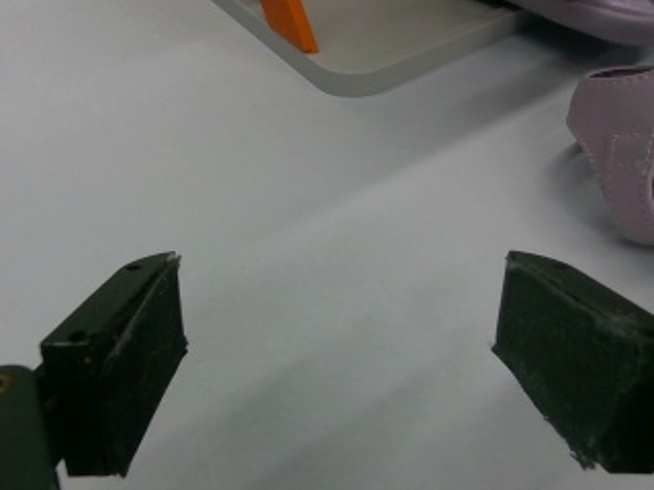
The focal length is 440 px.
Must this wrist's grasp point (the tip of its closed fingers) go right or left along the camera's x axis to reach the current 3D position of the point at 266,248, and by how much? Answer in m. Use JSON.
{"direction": "left", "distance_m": 0.026}

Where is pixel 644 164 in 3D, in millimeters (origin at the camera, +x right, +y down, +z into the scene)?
(95, -24, 137)

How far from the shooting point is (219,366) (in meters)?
0.127

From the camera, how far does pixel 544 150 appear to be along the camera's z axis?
7.21 inches

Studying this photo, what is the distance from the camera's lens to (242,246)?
155mm

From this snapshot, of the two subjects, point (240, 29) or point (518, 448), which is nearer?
point (518, 448)

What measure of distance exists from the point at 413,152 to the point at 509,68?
8.1 centimetres

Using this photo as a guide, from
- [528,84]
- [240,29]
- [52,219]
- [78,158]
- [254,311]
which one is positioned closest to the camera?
[254,311]

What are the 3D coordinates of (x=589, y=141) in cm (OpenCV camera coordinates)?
(8.8, -3.5, 15.3)

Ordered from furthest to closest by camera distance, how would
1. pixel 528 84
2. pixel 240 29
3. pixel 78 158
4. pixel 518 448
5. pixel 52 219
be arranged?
pixel 240 29 → pixel 528 84 → pixel 78 158 → pixel 52 219 → pixel 518 448

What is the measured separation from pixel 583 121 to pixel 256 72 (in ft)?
0.492

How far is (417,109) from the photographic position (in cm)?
20.2

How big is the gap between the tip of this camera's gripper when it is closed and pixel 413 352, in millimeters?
36

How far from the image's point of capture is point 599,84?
14.9 cm

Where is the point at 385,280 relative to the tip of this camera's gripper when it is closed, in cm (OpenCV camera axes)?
(1.4, 0.5, 3.2)

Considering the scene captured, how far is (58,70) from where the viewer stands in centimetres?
23.2

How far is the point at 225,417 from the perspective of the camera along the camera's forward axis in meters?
0.118

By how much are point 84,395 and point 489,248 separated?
130 millimetres

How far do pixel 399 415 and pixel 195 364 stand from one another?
59 millimetres

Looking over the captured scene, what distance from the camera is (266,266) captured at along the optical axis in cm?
14.9

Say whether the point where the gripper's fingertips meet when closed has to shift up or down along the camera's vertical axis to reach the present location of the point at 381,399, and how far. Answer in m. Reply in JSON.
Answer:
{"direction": "down", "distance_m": 0.036}

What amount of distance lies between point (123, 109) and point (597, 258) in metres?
0.208

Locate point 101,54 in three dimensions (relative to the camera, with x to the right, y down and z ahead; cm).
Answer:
(-12.8, -10.8, 24.2)

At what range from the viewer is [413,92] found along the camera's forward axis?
0.210 meters

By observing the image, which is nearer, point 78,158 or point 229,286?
point 229,286

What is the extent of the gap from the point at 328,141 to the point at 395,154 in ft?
0.095
